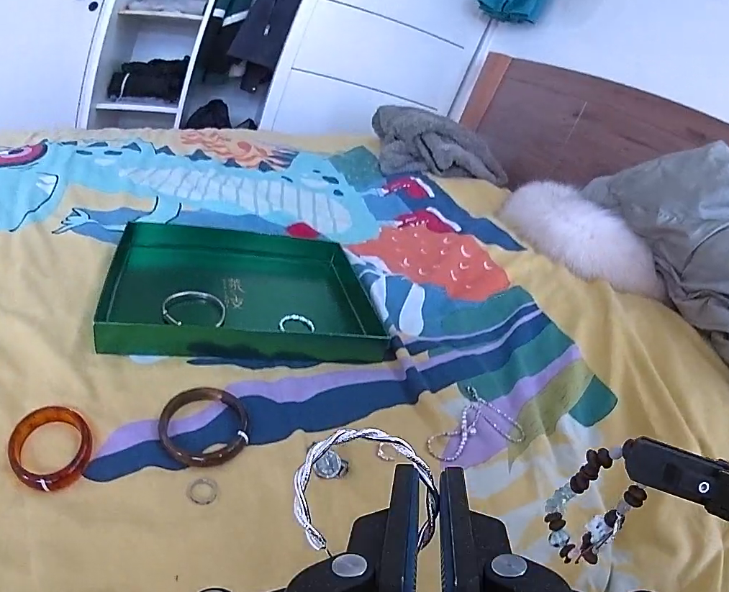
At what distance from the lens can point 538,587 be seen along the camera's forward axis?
6.2 cm

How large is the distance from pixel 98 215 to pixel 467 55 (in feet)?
5.247

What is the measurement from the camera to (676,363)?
1.375ft

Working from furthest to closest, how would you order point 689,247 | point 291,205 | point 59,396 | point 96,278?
point 291,205
point 689,247
point 96,278
point 59,396

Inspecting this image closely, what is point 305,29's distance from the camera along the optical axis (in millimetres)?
1433

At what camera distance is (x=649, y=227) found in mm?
556

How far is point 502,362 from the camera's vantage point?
1.688 feet

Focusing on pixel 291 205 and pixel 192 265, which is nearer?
pixel 192 265

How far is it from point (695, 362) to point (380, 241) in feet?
1.692

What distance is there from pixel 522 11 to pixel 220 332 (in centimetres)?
150.5

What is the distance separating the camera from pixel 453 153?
98.1 centimetres

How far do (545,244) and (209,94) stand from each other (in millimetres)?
1644

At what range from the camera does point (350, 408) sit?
0.404 metres

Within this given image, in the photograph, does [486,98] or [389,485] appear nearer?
[389,485]

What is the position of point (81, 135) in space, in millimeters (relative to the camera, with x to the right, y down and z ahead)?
(-754, -446, 945)

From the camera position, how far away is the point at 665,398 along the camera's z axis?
37.8 cm

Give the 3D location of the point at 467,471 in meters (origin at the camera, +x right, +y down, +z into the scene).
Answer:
(0.089, 0.153, 0.359)

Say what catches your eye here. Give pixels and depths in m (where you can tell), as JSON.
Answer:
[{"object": "twisted silver bangle", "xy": [300, 498]}, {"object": "green tray", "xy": [239, 339], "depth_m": 0.406}, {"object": "orange bangle", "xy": [50, 457]}, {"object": "brown bangle", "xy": [202, 435]}, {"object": "small ring", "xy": [296, 324]}, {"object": "white fur collar", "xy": [583, 234], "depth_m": 0.627}]
